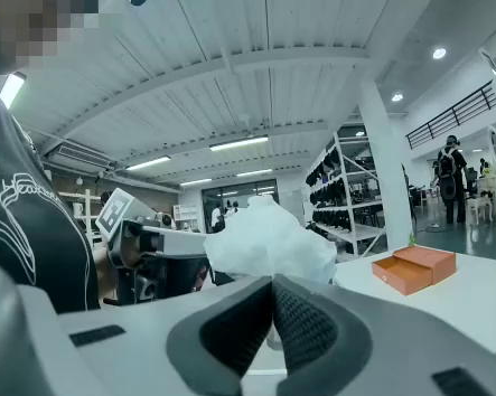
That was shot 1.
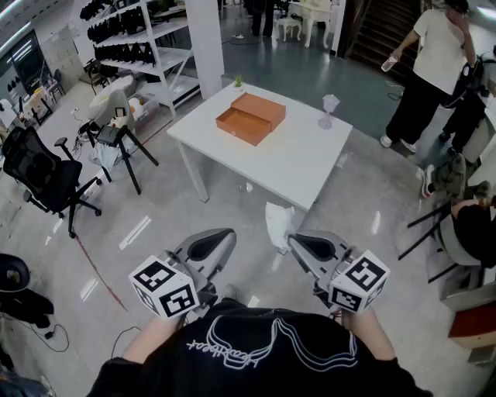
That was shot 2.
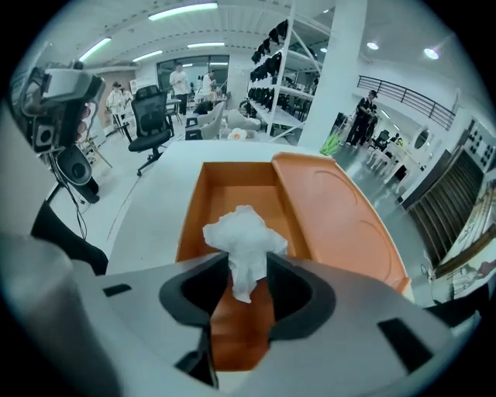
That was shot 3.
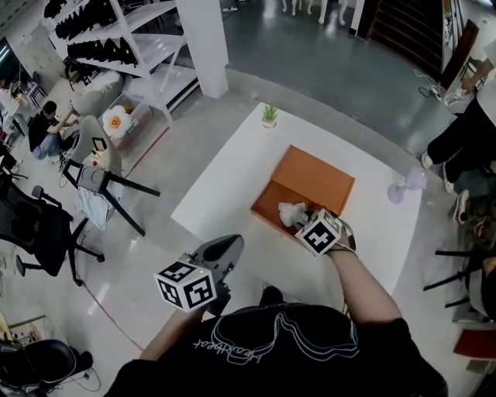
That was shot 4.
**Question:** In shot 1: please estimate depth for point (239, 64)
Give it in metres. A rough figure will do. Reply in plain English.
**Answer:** It's roughly 1.6 m from the lens.

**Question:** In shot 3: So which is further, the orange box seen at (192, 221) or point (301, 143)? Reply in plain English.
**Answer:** Point (301, 143) is farther.

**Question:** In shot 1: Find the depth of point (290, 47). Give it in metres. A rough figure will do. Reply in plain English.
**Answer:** The depth is 1.5 m.

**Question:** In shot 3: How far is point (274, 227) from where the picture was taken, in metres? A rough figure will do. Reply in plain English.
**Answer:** 0.2 m, roughly.

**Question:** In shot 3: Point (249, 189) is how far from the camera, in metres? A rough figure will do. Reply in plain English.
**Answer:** 0.2 m or so.

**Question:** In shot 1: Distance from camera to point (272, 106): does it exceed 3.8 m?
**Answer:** No.

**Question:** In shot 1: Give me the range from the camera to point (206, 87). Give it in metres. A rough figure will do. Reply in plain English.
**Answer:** That's 2.1 m.

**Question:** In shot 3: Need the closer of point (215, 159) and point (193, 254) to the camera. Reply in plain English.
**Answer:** Going with point (193, 254).

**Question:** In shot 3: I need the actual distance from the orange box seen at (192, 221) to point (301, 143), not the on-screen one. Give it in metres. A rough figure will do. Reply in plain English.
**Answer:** I'd say 1.6 m.

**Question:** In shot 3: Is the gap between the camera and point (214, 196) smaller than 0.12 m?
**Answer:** No.

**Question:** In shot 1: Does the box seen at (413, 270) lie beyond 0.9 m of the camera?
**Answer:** No.

